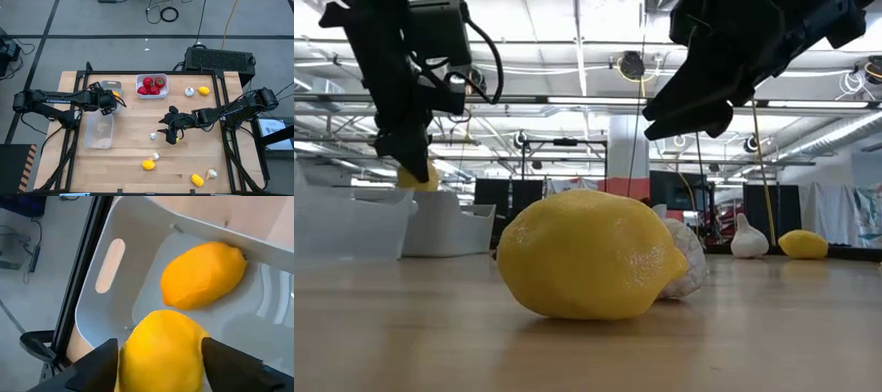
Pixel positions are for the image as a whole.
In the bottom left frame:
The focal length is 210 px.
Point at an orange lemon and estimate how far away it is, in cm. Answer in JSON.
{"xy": [203, 273], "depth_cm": 17.0}
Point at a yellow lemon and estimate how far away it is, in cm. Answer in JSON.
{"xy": [161, 365], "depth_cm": 9.1}
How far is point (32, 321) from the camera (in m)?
2.295
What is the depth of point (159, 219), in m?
0.199
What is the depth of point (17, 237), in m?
2.498
